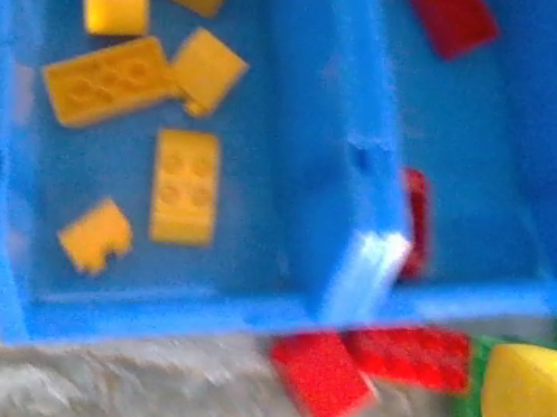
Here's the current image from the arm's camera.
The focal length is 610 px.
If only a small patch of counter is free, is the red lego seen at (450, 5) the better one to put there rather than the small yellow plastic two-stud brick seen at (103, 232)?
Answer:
no
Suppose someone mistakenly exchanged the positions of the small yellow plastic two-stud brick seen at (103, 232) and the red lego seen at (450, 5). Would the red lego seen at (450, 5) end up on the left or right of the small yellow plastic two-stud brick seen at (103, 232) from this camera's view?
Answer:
left
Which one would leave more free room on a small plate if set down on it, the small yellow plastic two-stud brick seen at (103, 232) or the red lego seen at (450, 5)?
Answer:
the small yellow plastic two-stud brick
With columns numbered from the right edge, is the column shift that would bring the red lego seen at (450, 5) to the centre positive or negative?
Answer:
positive
